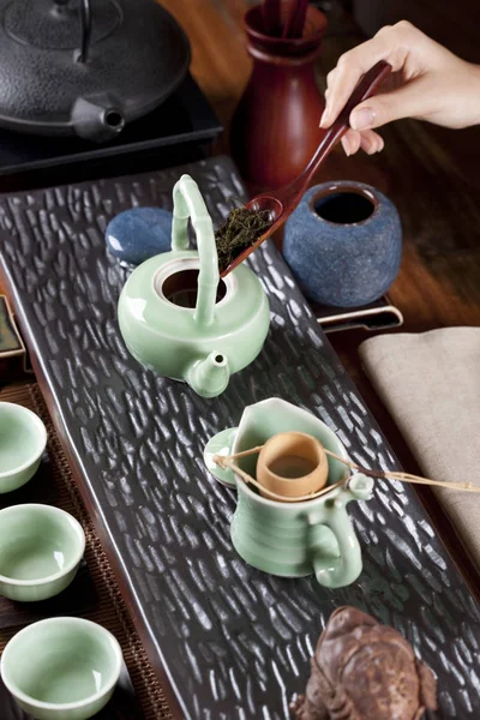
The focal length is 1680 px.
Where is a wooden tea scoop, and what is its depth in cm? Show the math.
Position in the image: (299, 185)
Opposite edges: (225, 276), (388, 63)
Apparent size = √((388 − 225)² + (276 − 63)²) = 268 px
True size ≈ 17.3 cm
Depth = focal length × true size / apparent size = 1680 × 17.3 / 268 = 108.4 cm
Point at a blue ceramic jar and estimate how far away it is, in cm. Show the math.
Position in the image: (343, 244)
Opposite edges: (342, 181), (345, 306)
Apparent size = √((345 − 342)² + (306 − 181)²) = 125 px
True size ≈ 8.5 cm
Depth = focal length × true size / apparent size = 1680 × 8.5 / 125 = 114.2 cm
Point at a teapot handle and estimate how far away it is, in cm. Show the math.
Position in the image: (204, 244)
Opposite edges: (183, 175), (211, 322)
Apparent size = √((211 − 183)² + (322 − 175)²) = 150 px
True size ≈ 8.7 cm
Depth = focal length × true size / apparent size = 1680 × 8.7 / 150 = 97.4 cm
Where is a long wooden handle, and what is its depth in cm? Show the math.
Position in the image: (345, 117)
Opposite edges: (295, 184), (385, 61)
Apparent size = √((385 − 295)² + (184 − 61)²) = 152 px
True size ≈ 10.0 cm
Depth = focal length × true size / apparent size = 1680 × 10.0 / 152 = 110.5 cm
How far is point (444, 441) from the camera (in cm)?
107.6
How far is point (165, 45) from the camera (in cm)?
127.9
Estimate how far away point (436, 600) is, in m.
0.941
